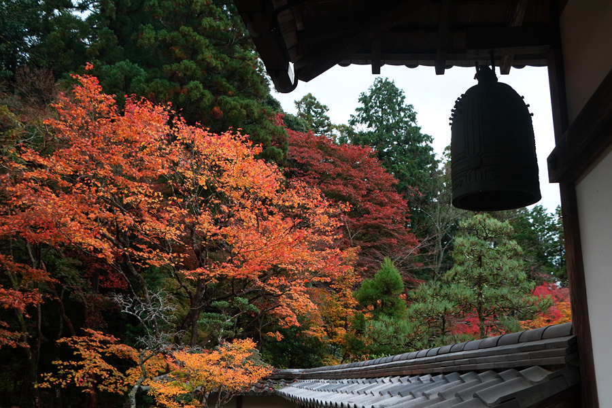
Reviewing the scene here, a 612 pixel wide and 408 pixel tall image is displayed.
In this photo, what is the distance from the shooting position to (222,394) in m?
10.1

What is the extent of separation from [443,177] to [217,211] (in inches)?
479

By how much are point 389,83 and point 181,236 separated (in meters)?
14.8

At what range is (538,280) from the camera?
49.1 ft

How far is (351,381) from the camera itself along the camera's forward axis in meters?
4.71

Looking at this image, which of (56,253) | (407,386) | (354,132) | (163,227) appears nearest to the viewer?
(407,386)

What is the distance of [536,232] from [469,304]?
30.2 feet

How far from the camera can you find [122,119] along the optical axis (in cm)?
1006

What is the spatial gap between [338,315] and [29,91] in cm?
1068

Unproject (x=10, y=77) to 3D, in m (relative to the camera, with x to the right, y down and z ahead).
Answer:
(-9.13, -3.92, 14.44)

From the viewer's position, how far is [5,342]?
991 cm

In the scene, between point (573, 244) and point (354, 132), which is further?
point (354, 132)

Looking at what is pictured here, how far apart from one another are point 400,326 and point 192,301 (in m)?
4.62

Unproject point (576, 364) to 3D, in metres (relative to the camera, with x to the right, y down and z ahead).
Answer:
(0.89, 0.53, 1.53)

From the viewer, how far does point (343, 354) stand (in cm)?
1298

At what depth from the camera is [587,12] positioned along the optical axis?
1558 millimetres

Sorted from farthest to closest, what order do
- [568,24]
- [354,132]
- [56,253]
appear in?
[354,132], [56,253], [568,24]

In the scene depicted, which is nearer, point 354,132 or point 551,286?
point 551,286

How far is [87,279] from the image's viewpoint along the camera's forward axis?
12.8 meters

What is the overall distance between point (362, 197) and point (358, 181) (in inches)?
25.2

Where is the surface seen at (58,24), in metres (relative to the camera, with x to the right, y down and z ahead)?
(-7.95, -5.77, 14.98)

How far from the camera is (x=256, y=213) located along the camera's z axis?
10.9m

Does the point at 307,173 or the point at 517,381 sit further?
the point at 307,173
